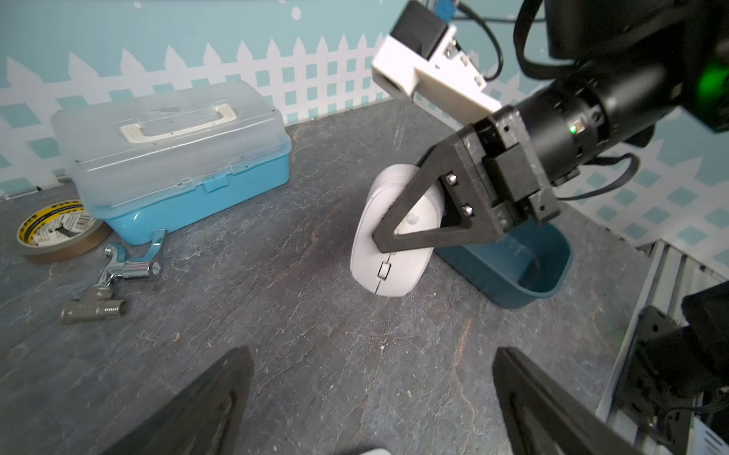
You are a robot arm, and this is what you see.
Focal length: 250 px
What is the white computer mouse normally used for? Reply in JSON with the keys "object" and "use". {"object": "white computer mouse", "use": "moving the pointer and clicking on things on a computer screen"}
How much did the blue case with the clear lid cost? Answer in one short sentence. I can't tell from the photo what the case cost.
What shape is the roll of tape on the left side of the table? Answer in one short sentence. The roll of tape is a round ring.
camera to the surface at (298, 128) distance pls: Roughly 60.4 centimetres.
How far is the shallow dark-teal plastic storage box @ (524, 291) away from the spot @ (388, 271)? Roughly 22.7 centimetres.
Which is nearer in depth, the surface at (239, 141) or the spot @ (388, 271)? The spot @ (388, 271).
